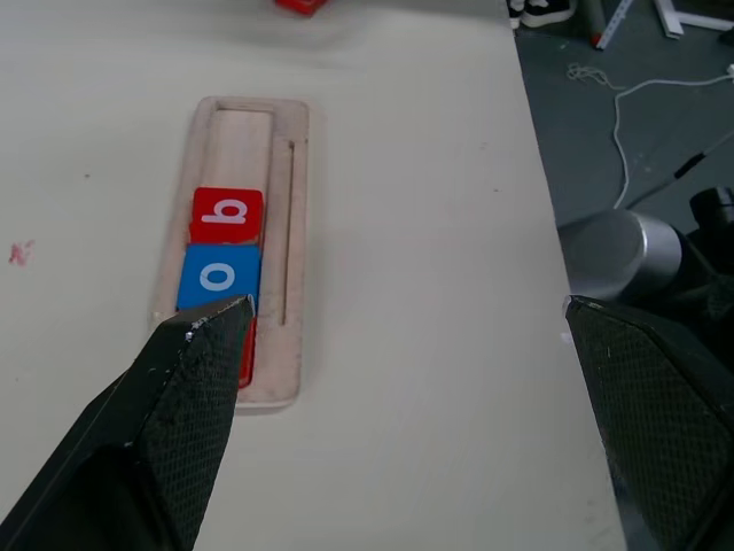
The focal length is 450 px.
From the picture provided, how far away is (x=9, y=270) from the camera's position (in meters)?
0.181

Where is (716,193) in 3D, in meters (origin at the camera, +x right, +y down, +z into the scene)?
(0.242, -0.059, 0.311)

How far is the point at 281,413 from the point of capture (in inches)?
6.74

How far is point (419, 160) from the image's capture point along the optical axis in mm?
244

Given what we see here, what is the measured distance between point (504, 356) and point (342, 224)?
0.095 metres

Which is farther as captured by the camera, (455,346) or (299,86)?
(299,86)

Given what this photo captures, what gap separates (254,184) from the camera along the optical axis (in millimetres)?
217

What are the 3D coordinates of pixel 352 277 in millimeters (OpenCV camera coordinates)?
(-7, 0, 204)

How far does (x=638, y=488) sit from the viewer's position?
0.251ft

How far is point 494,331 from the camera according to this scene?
0.200 meters

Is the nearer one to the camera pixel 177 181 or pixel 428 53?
pixel 177 181

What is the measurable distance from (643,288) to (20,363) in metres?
0.377

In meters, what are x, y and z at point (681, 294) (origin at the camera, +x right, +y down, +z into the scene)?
(0.220, 0.012, 0.315)

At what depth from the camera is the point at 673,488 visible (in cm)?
6.8

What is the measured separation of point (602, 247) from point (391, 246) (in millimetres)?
234

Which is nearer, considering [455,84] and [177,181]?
[177,181]

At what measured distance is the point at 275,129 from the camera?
236 millimetres

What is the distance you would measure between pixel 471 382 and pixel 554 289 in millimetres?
65

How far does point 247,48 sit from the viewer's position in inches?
10.56

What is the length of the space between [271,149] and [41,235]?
108 mm

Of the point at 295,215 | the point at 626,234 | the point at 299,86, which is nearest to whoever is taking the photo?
the point at 295,215

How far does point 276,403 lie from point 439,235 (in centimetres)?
11.0

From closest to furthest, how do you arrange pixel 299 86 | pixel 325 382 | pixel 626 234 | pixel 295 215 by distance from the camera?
pixel 325 382, pixel 295 215, pixel 299 86, pixel 626 234
